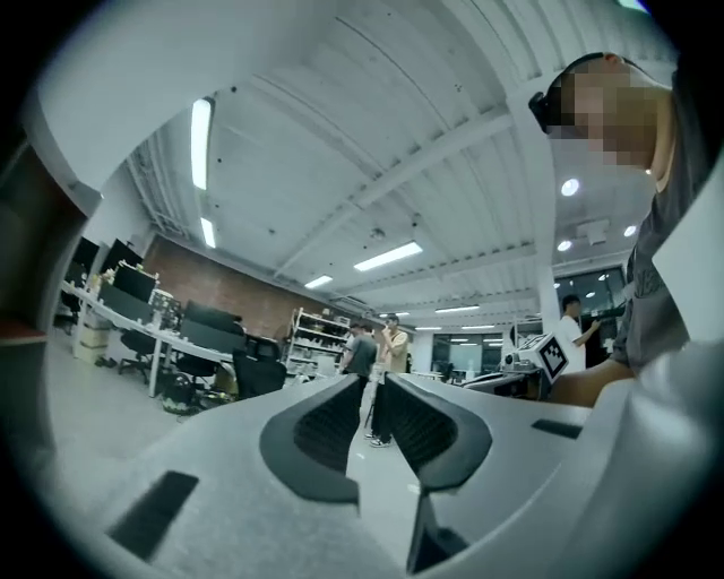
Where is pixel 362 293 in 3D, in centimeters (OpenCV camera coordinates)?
(-11.2, 15.5, 515.7)

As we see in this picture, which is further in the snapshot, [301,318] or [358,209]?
[301,318]

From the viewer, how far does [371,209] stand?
2.145m

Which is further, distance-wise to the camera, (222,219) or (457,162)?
(222,219)

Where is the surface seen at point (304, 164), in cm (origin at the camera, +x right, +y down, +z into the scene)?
(-68.3, -138.2, 160.3)

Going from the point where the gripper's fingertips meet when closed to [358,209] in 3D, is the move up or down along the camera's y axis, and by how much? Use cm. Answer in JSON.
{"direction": "up", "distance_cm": 97.9}

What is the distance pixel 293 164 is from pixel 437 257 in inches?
101.49

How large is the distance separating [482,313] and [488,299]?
2.233 ft

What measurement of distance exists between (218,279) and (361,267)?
4.047 m

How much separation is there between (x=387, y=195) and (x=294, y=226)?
1.694 metres

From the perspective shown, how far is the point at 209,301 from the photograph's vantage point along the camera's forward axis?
356.4 cm

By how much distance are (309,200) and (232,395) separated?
2.516m

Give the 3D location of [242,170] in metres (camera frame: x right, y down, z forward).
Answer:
(-1.581, -1.517, 1.648)

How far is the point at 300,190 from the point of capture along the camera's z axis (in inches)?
77.38

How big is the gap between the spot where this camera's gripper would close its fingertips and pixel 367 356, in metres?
2.184

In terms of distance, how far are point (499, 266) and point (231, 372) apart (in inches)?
179.37

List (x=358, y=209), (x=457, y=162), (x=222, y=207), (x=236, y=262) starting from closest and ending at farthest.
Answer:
(x=457, y=162)
(x=358, y=209)
(x=222, y=207)
(x=236, y=262)

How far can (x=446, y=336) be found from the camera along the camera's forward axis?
179.94 inches

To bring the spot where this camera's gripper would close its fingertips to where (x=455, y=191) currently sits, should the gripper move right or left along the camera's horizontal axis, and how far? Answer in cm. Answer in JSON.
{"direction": "right", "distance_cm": 97.8}

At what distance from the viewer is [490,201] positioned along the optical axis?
5.248 ft

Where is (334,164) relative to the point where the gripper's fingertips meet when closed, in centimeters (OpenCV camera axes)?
(-35.0, -138.1, 147.2)

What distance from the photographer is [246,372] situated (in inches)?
43.65

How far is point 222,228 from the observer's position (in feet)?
9.639

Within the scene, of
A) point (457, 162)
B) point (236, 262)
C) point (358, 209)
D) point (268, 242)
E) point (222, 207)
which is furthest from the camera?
point (236, 262)

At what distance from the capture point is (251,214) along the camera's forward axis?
247.6 centimetres

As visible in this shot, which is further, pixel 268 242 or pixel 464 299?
pixel 464 299

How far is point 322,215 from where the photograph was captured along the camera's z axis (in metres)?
2.379
